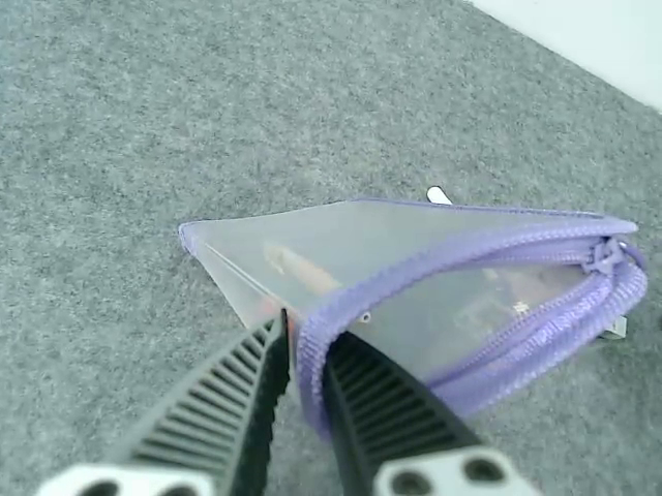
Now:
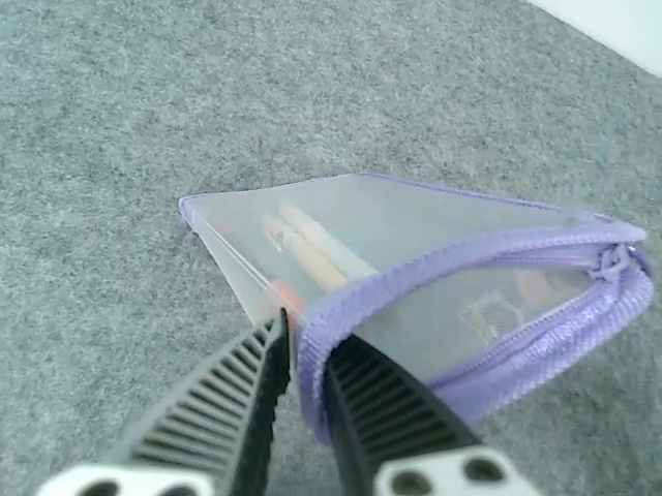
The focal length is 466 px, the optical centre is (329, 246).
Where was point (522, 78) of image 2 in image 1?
[513, 104]
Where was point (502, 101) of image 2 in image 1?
[494, 127]
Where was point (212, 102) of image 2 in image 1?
[213, 126]
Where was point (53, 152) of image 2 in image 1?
[56, 173]
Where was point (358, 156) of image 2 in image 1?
[354, 179]
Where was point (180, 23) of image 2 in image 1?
[183, 50]
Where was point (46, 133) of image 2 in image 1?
[50, 156]
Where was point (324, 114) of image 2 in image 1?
[321, 138]
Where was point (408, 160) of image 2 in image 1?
[402, 183]
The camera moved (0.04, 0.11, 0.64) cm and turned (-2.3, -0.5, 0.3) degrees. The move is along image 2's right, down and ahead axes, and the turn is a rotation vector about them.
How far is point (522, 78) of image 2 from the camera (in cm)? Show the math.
Same point in image 1: (513, 104)
Lens distortion: small
Without the rotation = (513, 104) rotated by (2.3, 0.5, -0.3) degrees = (519, 82)
Shift in y = 82 − 78 = 4 px, too small to triangulate
Depth ≈ 40.5 cm
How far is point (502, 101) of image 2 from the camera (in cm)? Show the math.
Same point in image 1: (494, 127)
Lens distortion: small
Without the rotation = (494, 127) rotated by (2.3, 0.5, -0.3) degrees = (500, 106)
Shift in y = 106 − 101 = 5 px, too small to triangulate
Depth ≈ 39.0 cm
